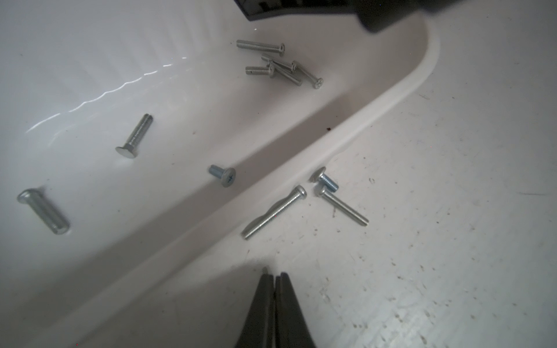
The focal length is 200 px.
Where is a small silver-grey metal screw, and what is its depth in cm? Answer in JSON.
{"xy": [126, 150], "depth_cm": 12.7}
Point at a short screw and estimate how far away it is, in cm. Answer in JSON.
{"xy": [318, 81], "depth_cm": 15.5}
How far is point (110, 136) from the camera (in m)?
0.136
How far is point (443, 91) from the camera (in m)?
0.164
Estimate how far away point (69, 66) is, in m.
0.130
